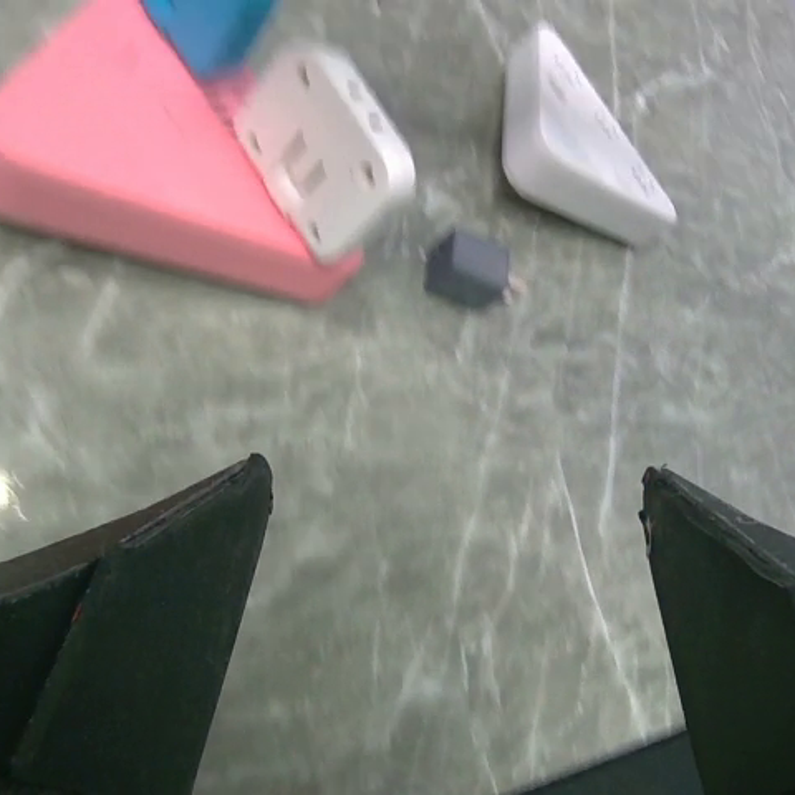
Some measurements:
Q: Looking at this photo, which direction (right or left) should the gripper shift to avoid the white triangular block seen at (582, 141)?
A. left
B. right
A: A
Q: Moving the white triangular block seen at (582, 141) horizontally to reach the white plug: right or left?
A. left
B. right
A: A
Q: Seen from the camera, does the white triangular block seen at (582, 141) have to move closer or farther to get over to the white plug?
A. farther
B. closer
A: B
